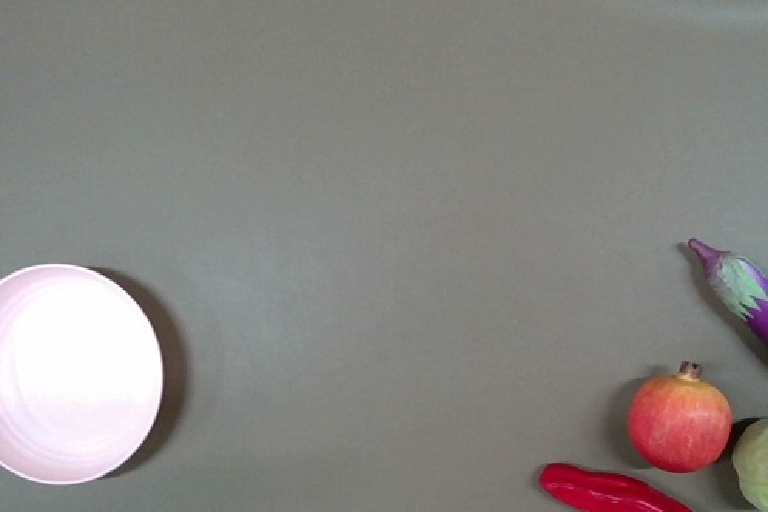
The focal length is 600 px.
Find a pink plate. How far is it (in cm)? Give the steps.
Position in the image: (62, 349)
Edge pixels: (64, 264), (64, 483)
Span in the image = 483 - 264 = 219 px
True span ≈ 19.7 cm
Distance from the camera = focal length × true span / span in the image = 600 × 19.7 / 219 = 54.0 cm
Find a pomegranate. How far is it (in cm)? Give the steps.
Position in the image: (679, 421)
Edge pixels: (647, 383), (712, 461)
Span in the image = √((712 - 647)² + (461 - 383)²) = 102 px
True span ≈ 7.5 cm
Distance from the camera = focal length × true span / span in the image = 600 × 7.5 / 102 = 44.1 cm
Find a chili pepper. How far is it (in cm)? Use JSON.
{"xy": [614, 498], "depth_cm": 48.9}
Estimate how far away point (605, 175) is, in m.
0.513
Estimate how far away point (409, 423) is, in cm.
53.3
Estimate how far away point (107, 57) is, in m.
0.545
